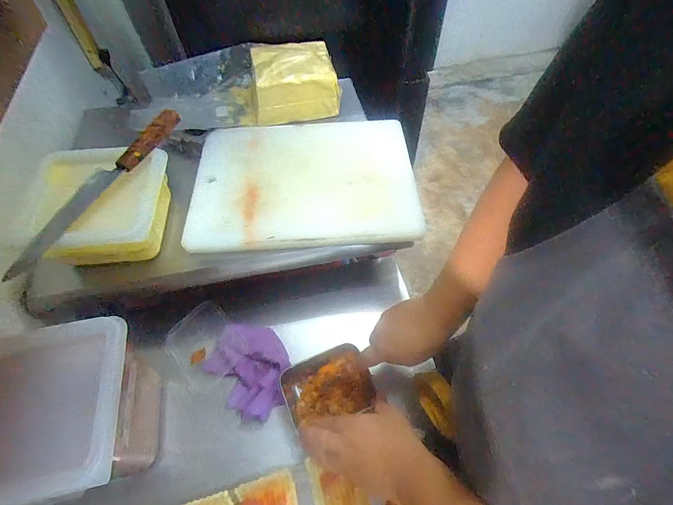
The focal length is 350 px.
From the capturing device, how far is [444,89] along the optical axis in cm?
206.0

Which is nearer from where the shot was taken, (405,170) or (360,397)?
(360,397)

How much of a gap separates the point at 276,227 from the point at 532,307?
408mm

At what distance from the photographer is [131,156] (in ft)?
1.712

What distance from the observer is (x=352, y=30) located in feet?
2.438

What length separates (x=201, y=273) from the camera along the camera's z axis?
553 mm

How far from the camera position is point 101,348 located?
0.435 m

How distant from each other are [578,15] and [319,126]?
2.283m

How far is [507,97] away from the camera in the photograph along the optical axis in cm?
209.7

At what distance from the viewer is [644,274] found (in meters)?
0.177

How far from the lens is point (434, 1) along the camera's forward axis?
0.786m

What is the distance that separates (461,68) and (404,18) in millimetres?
1567

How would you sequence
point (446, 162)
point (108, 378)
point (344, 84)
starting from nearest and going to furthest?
point (108, 378) → point (344, 84) → point (446, 162)

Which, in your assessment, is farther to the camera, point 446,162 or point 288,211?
point 446,162

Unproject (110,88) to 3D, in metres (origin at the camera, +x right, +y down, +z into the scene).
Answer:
(-0.580, -0.423, 0.898)

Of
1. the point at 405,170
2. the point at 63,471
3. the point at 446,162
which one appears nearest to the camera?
the point at 63,471

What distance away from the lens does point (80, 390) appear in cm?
41.0

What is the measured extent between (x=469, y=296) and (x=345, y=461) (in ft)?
0.837

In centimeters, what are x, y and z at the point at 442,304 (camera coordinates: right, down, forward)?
(13.9, 6.9, 46.0)

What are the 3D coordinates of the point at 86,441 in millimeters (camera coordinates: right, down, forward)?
(-273, 206, 381)

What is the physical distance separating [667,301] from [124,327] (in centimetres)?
52.3

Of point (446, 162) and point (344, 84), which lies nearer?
point (344, 84)

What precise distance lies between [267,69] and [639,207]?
64.5 centimetres
